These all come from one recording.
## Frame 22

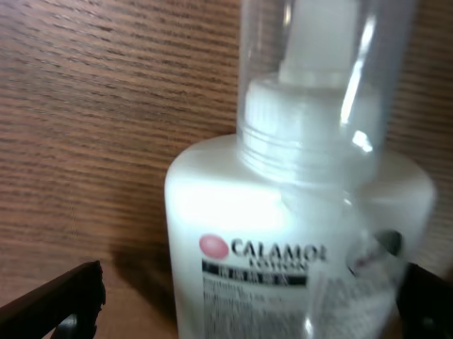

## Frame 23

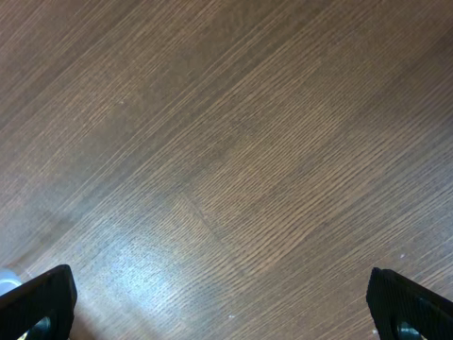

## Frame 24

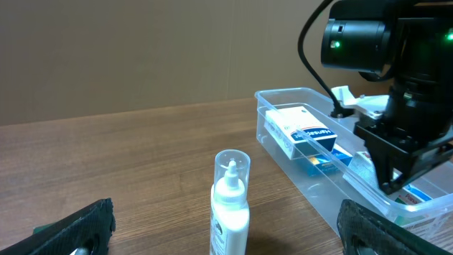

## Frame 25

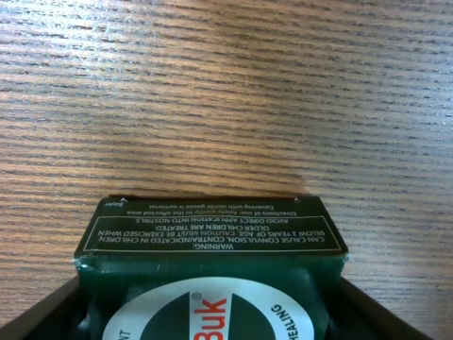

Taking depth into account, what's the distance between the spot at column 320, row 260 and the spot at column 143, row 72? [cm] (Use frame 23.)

23 cm.

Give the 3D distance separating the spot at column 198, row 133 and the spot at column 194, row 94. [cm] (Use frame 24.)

16 cm.

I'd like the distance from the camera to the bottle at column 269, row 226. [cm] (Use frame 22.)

6 cm.

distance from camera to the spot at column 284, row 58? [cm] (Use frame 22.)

7 cm.

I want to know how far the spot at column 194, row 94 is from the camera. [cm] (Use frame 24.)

62 cm.

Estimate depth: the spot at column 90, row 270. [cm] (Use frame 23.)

30 cm.

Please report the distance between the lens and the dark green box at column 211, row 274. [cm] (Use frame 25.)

7 cm.

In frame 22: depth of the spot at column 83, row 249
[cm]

11 cm.

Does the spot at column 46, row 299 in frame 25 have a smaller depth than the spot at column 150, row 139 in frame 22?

Yes.

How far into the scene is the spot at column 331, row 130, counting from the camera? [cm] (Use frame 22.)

7 cm.

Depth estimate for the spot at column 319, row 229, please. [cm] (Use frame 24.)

30 cm.

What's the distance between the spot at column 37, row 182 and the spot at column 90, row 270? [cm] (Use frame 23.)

11 cm.

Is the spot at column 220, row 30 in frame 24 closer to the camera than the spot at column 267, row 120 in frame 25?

No.

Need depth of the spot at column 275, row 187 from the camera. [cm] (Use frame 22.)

7 cm.

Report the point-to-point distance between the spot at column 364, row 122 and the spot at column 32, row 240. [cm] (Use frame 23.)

34 cm.

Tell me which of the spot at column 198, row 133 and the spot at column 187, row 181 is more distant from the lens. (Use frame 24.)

The spot at column 198, row 133.

